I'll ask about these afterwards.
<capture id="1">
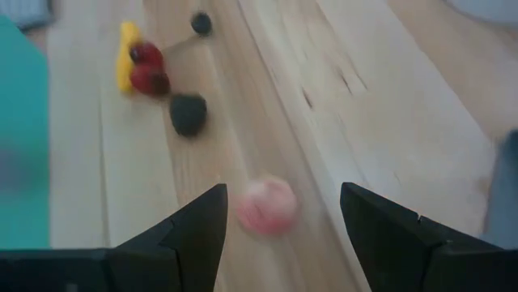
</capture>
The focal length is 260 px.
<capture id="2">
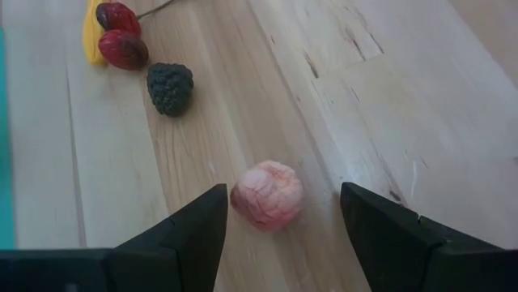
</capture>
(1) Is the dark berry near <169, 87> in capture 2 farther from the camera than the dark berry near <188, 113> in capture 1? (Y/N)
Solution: N
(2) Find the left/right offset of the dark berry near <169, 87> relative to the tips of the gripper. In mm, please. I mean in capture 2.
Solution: 55 millimetres to the left
